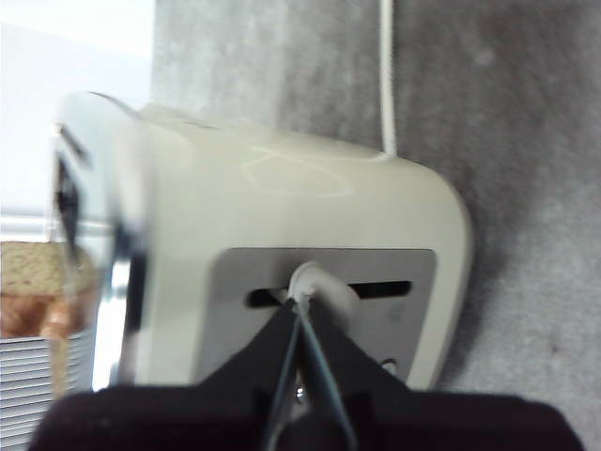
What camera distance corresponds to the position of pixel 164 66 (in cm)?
71.8

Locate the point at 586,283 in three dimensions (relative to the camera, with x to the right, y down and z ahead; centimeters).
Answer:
(11.7, 2.5, 17.9)

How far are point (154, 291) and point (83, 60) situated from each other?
127.9 cm

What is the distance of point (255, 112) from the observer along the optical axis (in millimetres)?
431

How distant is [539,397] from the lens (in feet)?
0.63

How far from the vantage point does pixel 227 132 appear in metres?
0.16

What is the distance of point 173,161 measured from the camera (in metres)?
0.13

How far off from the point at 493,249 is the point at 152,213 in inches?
6.52

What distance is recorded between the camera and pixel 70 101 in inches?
7.41

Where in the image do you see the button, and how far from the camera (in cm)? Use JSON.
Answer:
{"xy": [310, 282], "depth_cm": 13.7}

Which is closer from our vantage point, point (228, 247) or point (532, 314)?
point (228, 247)

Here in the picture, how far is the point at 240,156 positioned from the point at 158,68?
2.284 ft

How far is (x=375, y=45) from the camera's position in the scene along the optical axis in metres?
0.29

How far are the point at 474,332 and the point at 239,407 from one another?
19.4cm

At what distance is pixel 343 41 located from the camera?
0.32 meters

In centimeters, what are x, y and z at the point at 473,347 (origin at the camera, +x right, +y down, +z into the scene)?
(8.6, 6.4, 22.1)

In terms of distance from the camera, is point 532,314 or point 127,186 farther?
point 532,314

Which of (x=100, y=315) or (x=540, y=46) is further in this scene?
(x=540, y=46)
